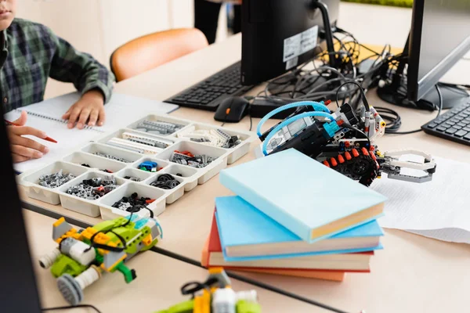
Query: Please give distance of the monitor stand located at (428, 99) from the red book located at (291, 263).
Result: ~0.660 meters
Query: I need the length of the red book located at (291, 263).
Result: ~0.215 meters
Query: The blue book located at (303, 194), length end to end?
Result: ~0.216 meters
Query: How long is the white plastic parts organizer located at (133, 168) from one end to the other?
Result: ~0.368 meters
